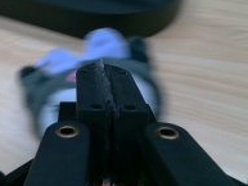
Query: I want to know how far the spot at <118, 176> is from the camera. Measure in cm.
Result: 8.1
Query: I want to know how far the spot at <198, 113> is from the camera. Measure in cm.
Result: 20.6
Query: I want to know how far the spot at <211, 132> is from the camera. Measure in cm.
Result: 19.7
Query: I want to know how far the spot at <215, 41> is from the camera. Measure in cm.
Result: 25.6
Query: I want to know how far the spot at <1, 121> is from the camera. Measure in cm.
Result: 18.2
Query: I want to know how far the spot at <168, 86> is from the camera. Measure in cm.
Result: 21.8
